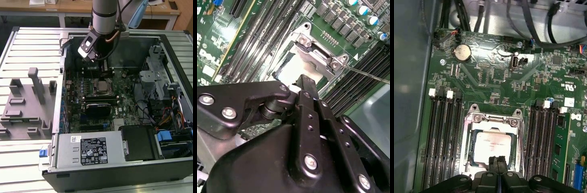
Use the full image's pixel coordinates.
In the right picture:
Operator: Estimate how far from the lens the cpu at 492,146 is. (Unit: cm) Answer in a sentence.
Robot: In camera coordinates, the cpu at 492,146 has a depth of 19 cm.
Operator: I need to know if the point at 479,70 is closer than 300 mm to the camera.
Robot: Yes
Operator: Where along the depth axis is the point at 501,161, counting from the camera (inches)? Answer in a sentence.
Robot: In camera coordinates, the point at 501,161 has a depth of 6 in.
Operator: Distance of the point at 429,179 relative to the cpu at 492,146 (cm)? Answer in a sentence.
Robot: In the real scene, the cpu at 492,146 and the point at 429,179 are separated by 9 cm, point to point.
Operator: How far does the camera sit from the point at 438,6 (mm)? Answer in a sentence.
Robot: The camera sees the point at 438,6 at a depth of 210 mm.
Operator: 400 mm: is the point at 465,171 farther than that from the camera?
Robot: No
